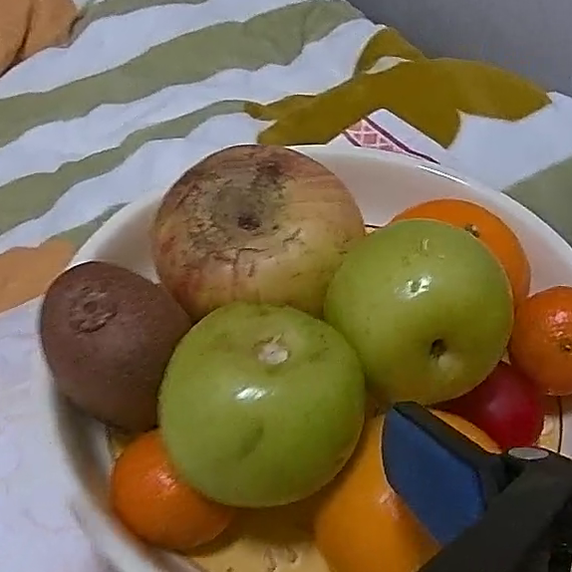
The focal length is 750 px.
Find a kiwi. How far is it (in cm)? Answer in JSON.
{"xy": [107, 342], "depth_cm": 20.3}
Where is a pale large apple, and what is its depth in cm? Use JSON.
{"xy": [256, 232], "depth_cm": 22.9}
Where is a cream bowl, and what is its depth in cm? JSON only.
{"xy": [565, 260], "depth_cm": 25.0}
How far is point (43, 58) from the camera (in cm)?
76.9
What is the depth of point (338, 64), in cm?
68.7
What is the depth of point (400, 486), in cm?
13.8
